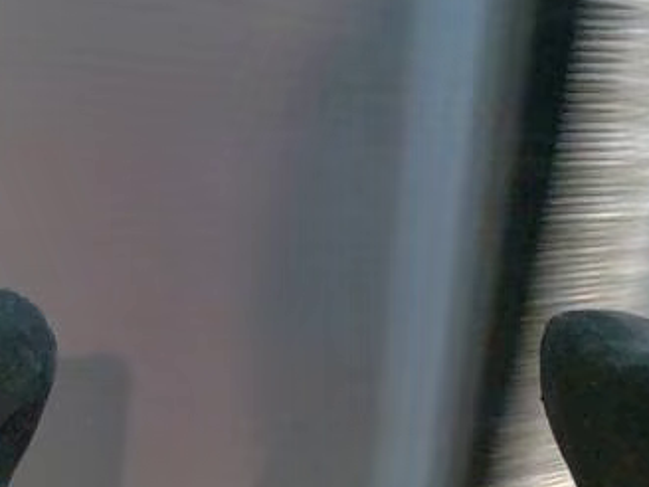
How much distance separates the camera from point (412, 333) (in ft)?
0.45

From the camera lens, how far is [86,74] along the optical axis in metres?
0.12

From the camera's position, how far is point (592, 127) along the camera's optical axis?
0.12 metres

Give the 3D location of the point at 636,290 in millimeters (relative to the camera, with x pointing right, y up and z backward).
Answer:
(50, -8, -135)

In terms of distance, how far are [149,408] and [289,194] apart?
2.13 inches

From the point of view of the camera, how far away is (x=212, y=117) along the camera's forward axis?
12.4 cm

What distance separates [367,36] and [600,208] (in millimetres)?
44

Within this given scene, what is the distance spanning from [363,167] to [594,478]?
0.06 metres

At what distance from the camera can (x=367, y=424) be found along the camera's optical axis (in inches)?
5.73

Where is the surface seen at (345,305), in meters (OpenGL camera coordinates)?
(0.003, -0.011, -0.135)

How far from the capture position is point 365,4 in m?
0.11

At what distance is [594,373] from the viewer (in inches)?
3.60

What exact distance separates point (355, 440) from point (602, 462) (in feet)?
0.21

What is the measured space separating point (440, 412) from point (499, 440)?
0.01m

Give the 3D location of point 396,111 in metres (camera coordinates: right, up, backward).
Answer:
(0.010, 0.019, -0.120)

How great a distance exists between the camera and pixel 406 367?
0.14 m

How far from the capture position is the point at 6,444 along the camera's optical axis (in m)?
0.08
